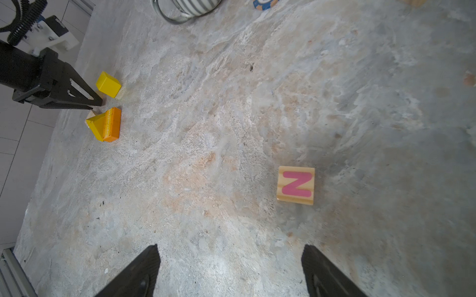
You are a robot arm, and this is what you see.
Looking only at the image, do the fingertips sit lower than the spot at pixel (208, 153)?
Yes.
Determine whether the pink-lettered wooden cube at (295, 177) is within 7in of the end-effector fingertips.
Yes.
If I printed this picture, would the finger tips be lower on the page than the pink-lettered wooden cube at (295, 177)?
Yes.
